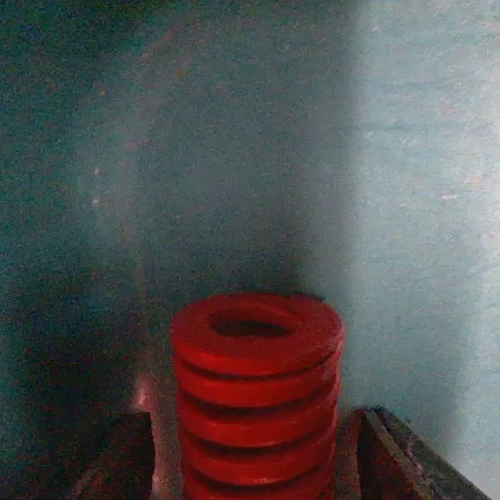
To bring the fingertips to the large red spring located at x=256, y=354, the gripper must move 0.0 cm right, 2.8 cm up and 1.2 cm back.
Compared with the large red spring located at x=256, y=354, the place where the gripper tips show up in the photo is lower.
